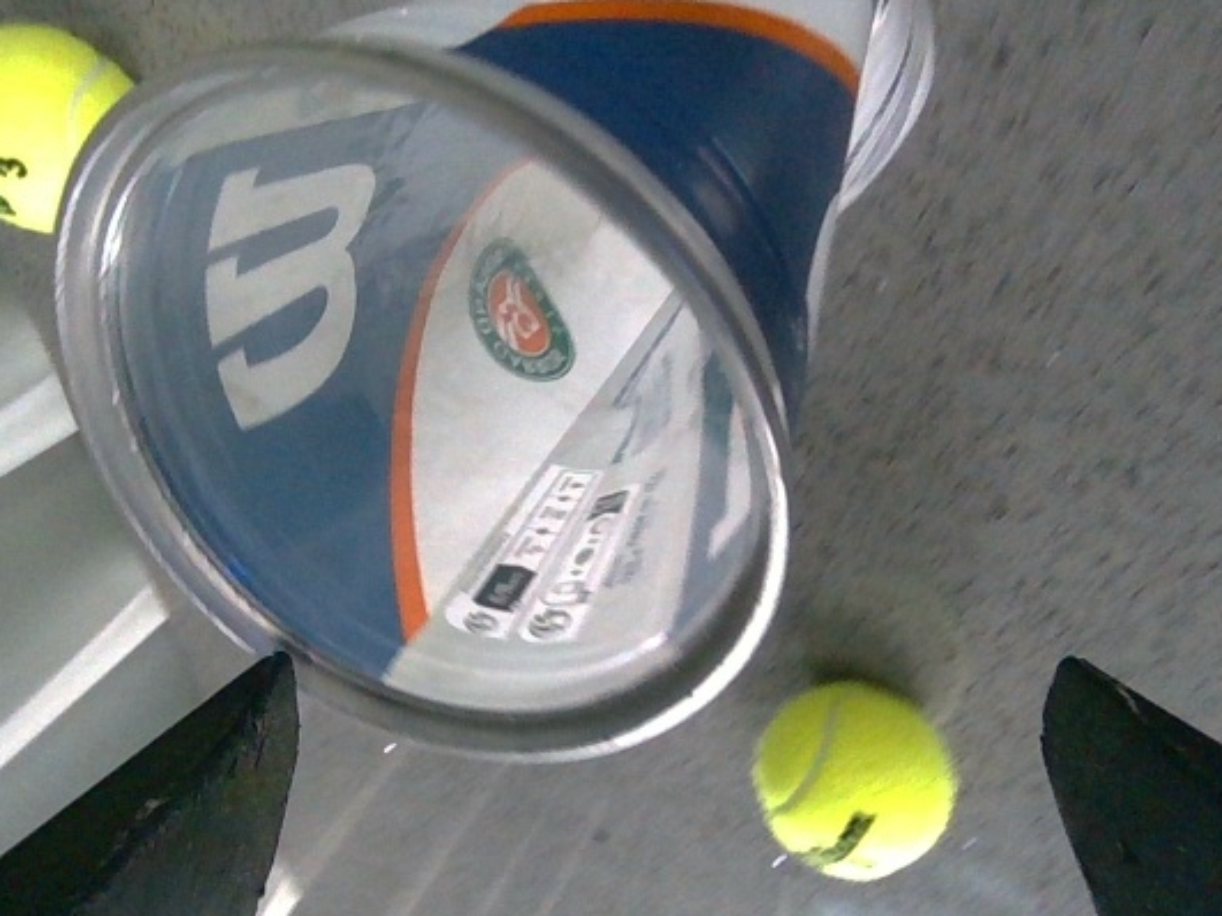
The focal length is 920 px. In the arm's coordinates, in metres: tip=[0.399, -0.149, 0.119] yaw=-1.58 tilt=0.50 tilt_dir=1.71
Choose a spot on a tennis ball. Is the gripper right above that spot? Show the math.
Tennis ball: at (21, 90)
Where the gripper would land: (961, 222)
Error right in the image ≈ -0.288 m
Error up in the image ≈ 0.015 m
Image right, in the arm's axes = (cos(yaw), sin(yaw)) = (cos(-1.58), sin(-1.58)) = (-0.009, -1.000)
Image up, in the arm's axes = (-sin(yaw), cos(yaw)) = (1.000, -0.009)
Move = error right * image right + error up * image up = -0.288 * (-0.009, -1.000) + 0.015 * (1.000, -0.009) = (0.018, 0.288) m
Goal = tip + move = (0.399, -0.149) + (0.018, 0.288) = (0.417, 0.139) m
Distance to move = sqrt(0.018^2 + 0.288^2) = 0.289 m
Lined up (within 0.02 m)? 0.289 >= 0.02, so no
